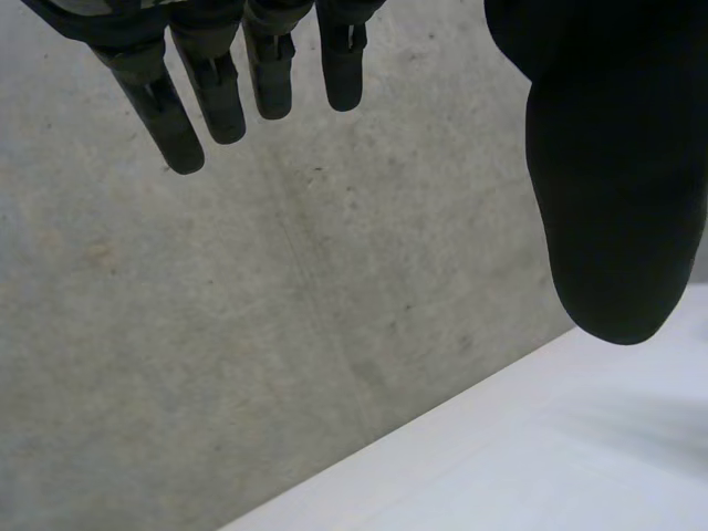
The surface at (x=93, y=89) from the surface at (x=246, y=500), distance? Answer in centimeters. 60.2
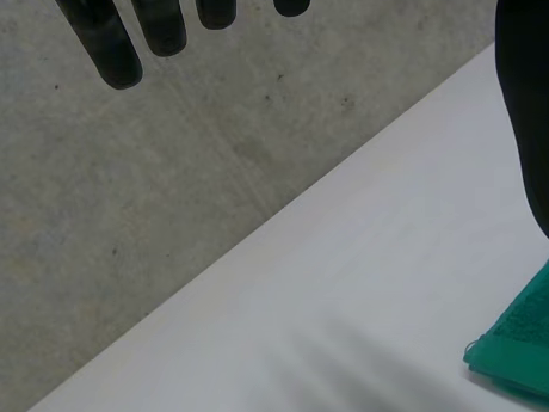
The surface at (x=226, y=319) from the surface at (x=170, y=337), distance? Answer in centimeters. 9.2
